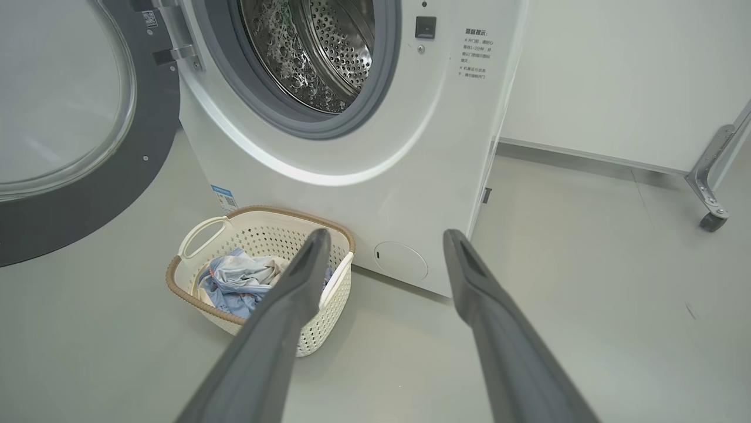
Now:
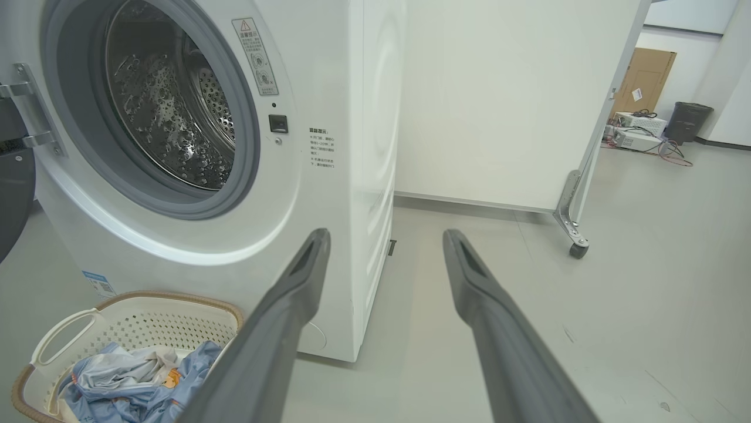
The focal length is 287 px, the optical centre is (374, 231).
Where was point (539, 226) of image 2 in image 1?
[662, 190]
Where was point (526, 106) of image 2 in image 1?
[681, 37]
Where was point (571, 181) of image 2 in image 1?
[720, 139]
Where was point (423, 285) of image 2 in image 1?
[520, 237]
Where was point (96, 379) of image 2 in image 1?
[228, 275]
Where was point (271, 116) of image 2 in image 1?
[419, 18]
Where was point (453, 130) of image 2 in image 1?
[580, 65]
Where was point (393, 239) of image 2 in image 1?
[488, 188]
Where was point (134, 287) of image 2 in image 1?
[254, 203]
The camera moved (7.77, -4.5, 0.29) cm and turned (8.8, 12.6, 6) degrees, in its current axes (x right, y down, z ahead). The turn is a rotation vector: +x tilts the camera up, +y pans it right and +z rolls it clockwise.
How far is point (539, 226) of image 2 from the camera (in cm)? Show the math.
Match in image 1: (662, 190)
Lens distortion: too large to triangulate
Depth by eye ≈ 103.9 cm
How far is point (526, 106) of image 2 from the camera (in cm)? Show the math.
Match in image 1: (681, 37)
Lens distortion: too large to triangulate
Depth by eye ≈ 82.9 cm
